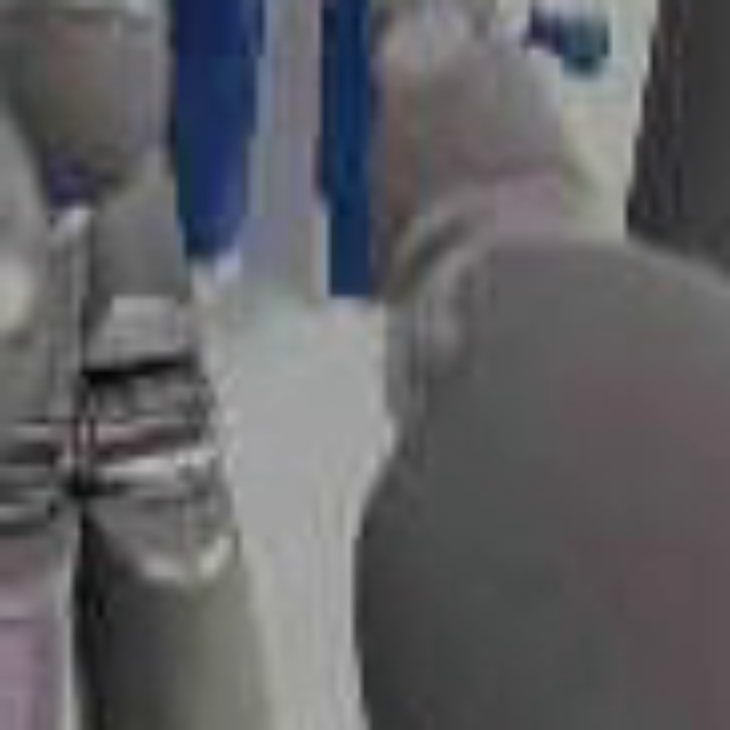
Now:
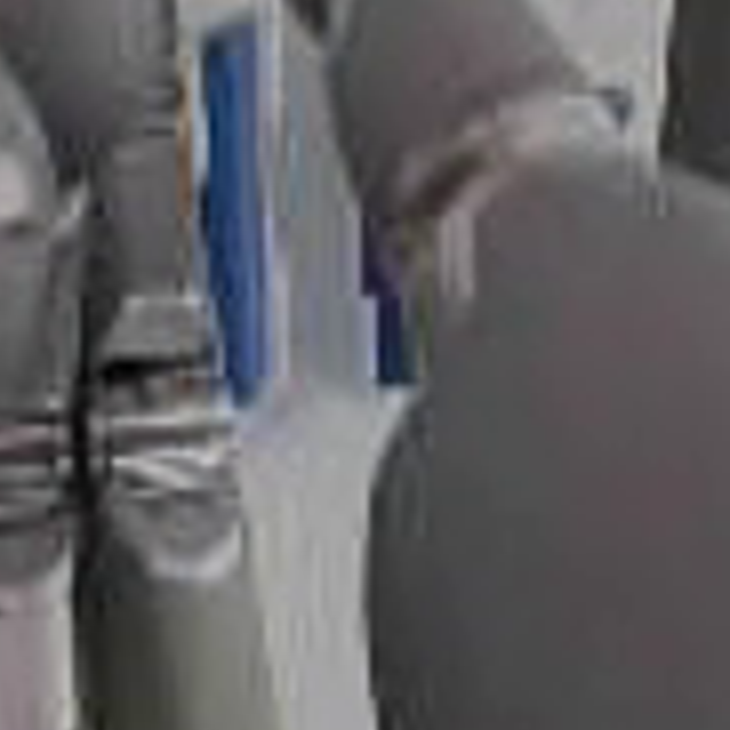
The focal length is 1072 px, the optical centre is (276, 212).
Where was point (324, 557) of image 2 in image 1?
[285, 465]
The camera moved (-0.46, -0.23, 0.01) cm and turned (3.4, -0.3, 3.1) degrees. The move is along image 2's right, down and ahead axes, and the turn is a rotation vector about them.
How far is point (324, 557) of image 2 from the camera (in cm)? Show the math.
Same point in image 1: (285, 465)
Lens distortion: too large to triangulate
Depth by eye ≈ 22.8 cm
